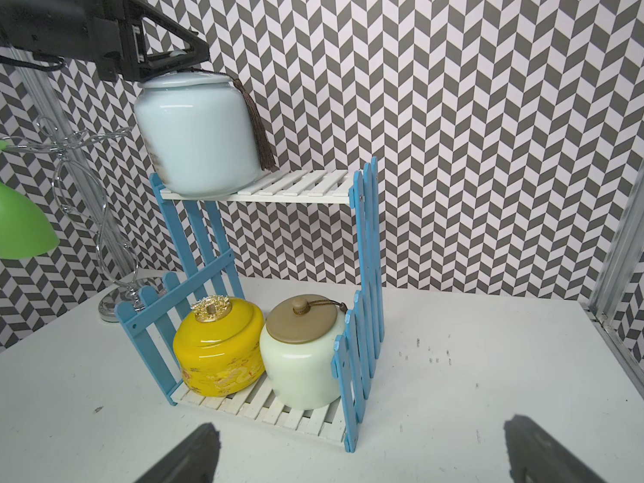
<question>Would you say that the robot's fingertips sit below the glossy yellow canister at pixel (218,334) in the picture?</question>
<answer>Yes.</answer>
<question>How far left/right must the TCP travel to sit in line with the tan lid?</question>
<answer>Seen from the wrist camera, the tan lid is offset from the fingertips by 6.2 centimeters left.</answer>
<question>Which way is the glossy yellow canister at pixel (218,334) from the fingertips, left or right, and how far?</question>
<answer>To line the gripper up with the glossy yellow canister at pixel (218,334), it needs to move 17.5 centimeters left.</answer>
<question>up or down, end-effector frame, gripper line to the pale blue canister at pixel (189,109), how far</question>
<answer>To line the gripper up with the pale blue canister at pixel (189,109) in its own frame, it must move 8.8 centimeters up.</answer>
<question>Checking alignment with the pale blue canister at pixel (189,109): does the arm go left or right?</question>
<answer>Relative to my fingers, the pale blue canister at pixel (189,109) is on my left.</answer>
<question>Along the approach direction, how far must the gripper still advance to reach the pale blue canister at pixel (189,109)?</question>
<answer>Ignoring sideways offset, the pale blue canister at pixel (189,109) is ahead of the fingertips along the approach axis by 28.4 centimeters.</answer>
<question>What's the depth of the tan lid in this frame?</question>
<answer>The camera's distance to the tan lid comes out to 38.1 centimeters.</answer>
